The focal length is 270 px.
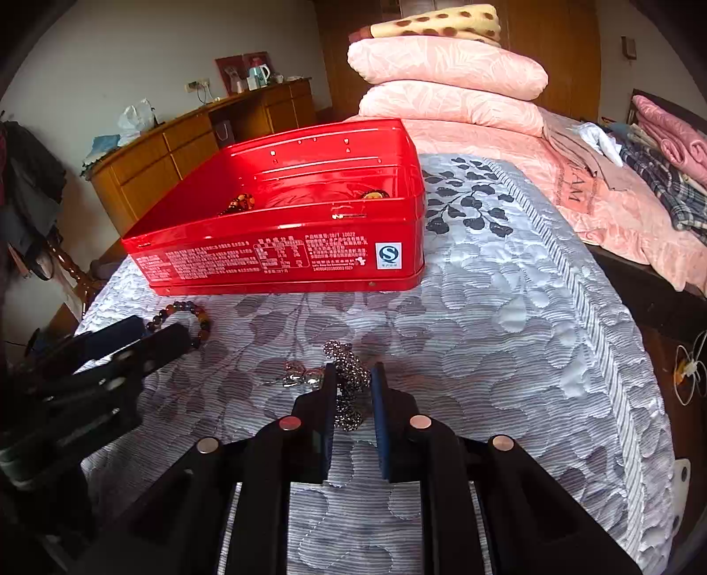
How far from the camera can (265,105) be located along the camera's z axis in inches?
68.60

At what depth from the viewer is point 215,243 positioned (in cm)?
16.1

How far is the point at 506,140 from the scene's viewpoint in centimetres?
59.3

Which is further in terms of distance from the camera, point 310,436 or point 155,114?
point 155,114

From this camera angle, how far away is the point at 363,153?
318mm

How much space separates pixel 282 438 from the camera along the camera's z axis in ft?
0.24

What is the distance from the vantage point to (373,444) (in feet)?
0.39

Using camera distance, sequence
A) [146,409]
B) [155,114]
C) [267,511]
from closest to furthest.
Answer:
[267,511]
[146,409]
[155,114]

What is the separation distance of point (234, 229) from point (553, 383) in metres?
0.21

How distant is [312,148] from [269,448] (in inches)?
13.84

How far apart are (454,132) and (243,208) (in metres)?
0.68

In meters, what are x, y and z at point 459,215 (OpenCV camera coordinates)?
(0.100, -0.081, 0.234)

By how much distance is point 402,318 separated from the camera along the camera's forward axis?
0.539 feet

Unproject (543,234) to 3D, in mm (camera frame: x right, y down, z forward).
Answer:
(177, -63, 203)

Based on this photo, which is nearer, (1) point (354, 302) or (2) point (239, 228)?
(2) point (239, 228)

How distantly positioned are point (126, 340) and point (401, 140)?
335mm

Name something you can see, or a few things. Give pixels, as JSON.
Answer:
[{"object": "silver chain", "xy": [348, 376]}]

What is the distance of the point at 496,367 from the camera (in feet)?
0.44
